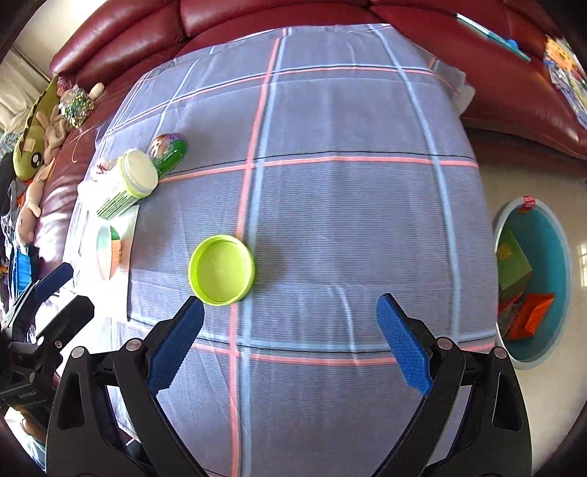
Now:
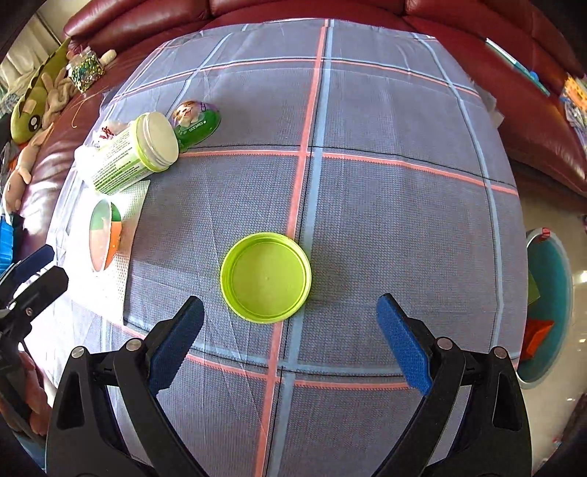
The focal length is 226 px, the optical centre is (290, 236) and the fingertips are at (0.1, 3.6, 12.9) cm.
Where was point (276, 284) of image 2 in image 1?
[229, 274]
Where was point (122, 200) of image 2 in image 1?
[120, 222]
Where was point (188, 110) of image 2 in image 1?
[160, 144]
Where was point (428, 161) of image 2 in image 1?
[364, 151]
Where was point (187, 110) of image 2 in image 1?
[159, 144]
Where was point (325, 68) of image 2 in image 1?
[273, 82]
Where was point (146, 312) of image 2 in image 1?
[143, 308]
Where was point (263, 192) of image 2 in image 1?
[219, 203]
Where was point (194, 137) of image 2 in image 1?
[168, 165]
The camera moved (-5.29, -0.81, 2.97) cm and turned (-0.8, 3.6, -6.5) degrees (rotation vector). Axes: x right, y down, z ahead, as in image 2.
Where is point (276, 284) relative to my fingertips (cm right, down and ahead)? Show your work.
Same point in image 1: (229, 274)
Lens distortion: small
Without the rotation = (229, 274) rotated by (0.8, -3.6, 6.5) degrees = (210, 263)
Parallax in x = 210 - 276 = -66 px
Pixels from centre = 210 - 290 = -80 px
Depth = (focal length × move right - pixels from centre × move ahead) / parallax = (226 × (-5.29) - (-80) × 2.97) / (-66) = (-1195.54 - (-237.6)) / (-66) = -957.94 / (-66) = 14.5 cm
Right of the camera = (x - centre x) × depth / focal length = (276 - 290) × 14.5 / 226 = -0.9 cm
Down from the camera = (y - centre y) × depth / focal length = (284 - 236) × 14.5 / 226 = 3.1 cm
From the fingertips = (right, down, depth) - fingertips = (-0.9, 3.1, 14.5) - (0.1, 3.6, 12.9) = (-1.0, -0.5, 1.6) cm
Between the fingers? no
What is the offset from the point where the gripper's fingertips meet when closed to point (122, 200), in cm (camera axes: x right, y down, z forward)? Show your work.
Same point in image 1: (120, 222)
Lens distortion: too large to triangulate
Depth ≈ 17.9 cm
Right of the camera ≈ -16.8 cm
Down from the camera ≈ -3.6 cm
From the fingertips = (right, down, depth) - fingertips = (-16.8, -3.6, 17.9) - (0.1, 3.6, 12.9) = (-16.9, -7.2, 5.0) cm
Between the fingers? no
